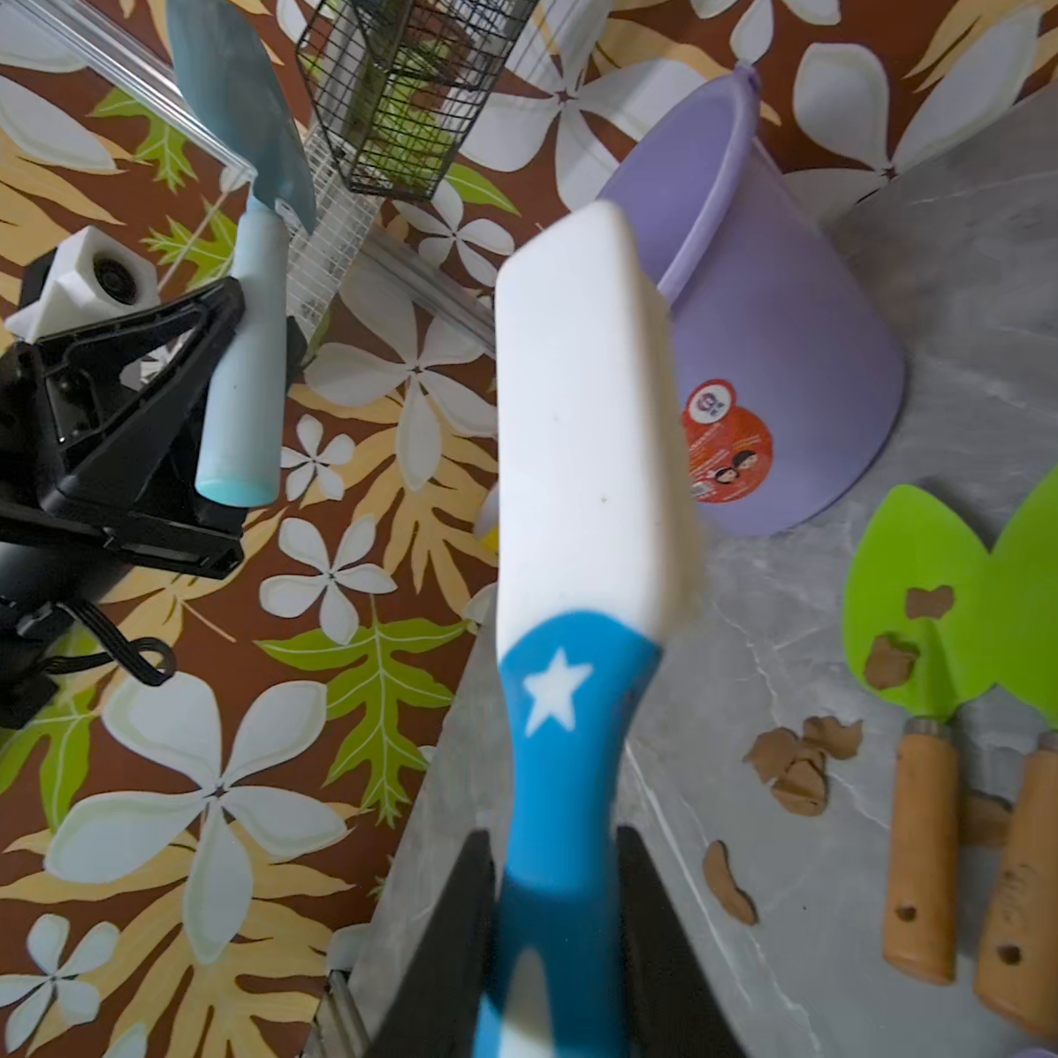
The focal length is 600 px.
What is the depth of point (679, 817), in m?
0.353
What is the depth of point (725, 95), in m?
0.296
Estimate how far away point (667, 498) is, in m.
0.097
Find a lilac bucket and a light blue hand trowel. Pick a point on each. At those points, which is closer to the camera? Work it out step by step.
Lilac bucket: at (787, 345), depth ≈ 29.9 cm
Light blue hand trowel: at (226, 79), depth ≈ 20.6 cm
Comparison: 20.6 < 29.9
Closer to the camera: light blue hand trowel
